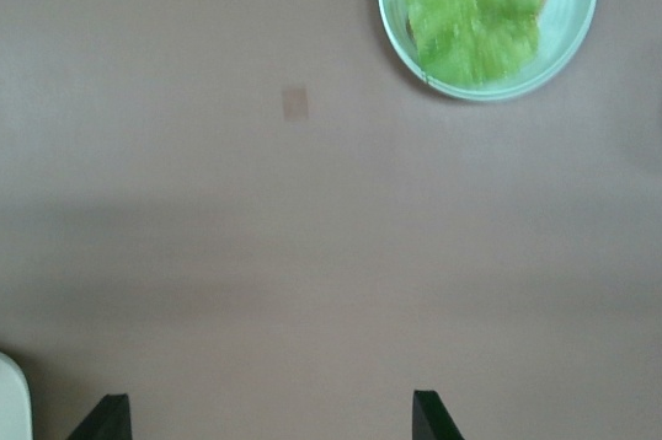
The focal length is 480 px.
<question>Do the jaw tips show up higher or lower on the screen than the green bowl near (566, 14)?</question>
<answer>Lower</answer>
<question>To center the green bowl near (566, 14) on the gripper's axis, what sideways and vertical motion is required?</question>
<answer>Right by 25.0 cm / up by 22.8 cm</answer>
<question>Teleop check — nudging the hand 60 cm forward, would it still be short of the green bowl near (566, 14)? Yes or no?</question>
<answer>No</answer>
